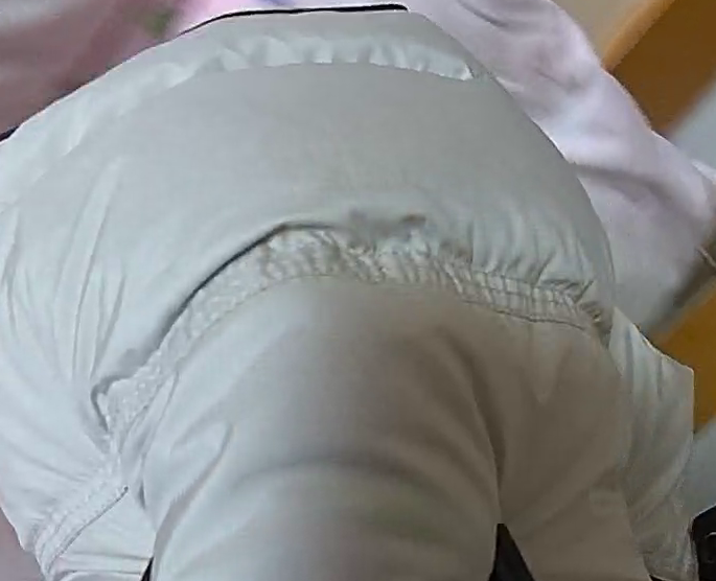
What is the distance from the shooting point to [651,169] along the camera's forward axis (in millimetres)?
463

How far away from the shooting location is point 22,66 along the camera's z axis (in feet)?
0.927

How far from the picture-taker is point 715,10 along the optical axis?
564 millimetres

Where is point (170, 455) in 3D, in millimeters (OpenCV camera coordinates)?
(-29, 25, 95)

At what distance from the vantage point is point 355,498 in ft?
0.282

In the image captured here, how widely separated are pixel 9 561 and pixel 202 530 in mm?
175

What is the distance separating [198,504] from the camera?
0.289 ft

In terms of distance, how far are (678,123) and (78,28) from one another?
64.7 centimetres

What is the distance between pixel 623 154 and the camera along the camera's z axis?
43.8 centimetres

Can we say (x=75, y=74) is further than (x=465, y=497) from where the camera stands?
Yes

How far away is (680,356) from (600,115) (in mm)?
1490

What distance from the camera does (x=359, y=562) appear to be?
8.1 cm

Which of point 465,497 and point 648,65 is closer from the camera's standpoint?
point 465,497

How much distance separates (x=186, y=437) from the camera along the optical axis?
94mm

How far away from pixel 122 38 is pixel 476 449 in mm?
332

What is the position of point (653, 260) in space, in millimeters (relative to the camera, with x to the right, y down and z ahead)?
(266, -34, 536)

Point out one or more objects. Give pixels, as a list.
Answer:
- bulky off-white puffer jacket (277, 289)
